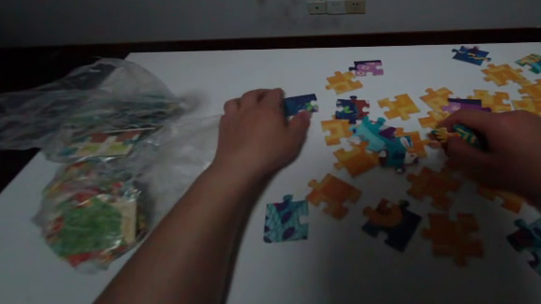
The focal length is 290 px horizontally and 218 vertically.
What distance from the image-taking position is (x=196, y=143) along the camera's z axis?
412 millimetres

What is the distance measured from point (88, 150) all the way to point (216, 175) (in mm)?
175

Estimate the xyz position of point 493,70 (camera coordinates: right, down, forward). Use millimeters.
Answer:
(327, -148, 342)

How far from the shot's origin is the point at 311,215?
344 mm

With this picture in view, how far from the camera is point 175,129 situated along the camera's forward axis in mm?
414

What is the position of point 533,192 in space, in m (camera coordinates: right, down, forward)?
(0.230, 0.055, 0.228)

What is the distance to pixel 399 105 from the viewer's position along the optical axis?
363mm

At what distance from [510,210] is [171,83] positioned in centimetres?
52.2

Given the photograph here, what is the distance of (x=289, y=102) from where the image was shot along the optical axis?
42.4cm

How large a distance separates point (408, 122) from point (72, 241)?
378 millimetres

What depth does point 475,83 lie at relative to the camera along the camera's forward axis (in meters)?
0.342

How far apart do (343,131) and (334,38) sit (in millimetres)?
1141

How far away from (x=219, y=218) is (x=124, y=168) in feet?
0.513

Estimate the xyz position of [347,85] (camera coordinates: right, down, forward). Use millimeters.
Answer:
(110, -123, 404)

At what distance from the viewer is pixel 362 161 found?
348 mm

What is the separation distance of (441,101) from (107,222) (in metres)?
0.408

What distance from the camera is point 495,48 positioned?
1.159 feet

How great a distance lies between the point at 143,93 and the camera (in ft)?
1.243
